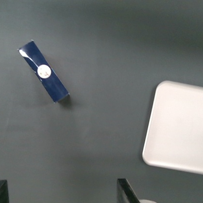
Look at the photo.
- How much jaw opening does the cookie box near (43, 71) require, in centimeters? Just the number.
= 4.0
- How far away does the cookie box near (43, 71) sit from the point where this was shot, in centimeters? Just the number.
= 45.6
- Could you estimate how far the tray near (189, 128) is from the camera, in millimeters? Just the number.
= 606
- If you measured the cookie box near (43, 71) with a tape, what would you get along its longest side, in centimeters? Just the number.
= 15.6
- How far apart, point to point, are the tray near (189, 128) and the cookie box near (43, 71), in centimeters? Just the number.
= 49.3
